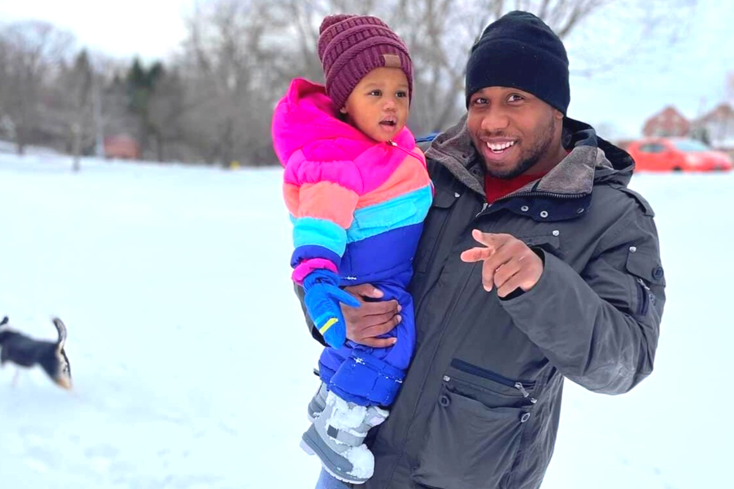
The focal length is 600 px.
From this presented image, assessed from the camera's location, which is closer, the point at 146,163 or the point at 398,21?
the point at 398,21

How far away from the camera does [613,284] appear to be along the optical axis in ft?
4.17

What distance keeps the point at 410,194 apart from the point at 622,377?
67cm

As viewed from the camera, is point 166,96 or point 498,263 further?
point 166,96

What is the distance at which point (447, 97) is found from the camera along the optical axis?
13.1m

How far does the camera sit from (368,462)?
1.49 metres

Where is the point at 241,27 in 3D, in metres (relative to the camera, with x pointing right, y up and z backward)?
(-5.86, 10.17, -28.14)

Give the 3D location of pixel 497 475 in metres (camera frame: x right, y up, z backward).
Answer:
(0.30, -0.54, -1.41)

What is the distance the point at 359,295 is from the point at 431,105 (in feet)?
41.4

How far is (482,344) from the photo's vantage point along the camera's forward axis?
1.41 m

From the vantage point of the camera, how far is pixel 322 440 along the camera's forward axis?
5.08ft

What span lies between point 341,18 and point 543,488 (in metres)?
2.70

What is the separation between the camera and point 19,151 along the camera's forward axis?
1218 inches

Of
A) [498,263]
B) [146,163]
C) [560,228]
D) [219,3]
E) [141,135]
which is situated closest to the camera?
[498,263]

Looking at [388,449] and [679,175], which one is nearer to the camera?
[388,449]

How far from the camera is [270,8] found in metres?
18.8

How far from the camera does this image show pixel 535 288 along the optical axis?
1131mm

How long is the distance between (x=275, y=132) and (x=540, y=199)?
2.52 ft

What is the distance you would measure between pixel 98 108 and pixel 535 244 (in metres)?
25.6

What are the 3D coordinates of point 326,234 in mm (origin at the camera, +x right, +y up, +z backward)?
(-95, 23, -1437)

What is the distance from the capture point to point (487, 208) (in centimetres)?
148

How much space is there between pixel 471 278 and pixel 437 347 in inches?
7.4

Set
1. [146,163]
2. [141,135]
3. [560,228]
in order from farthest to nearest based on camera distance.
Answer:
1. [141,135]
2. [146,163]
3. [560,228]
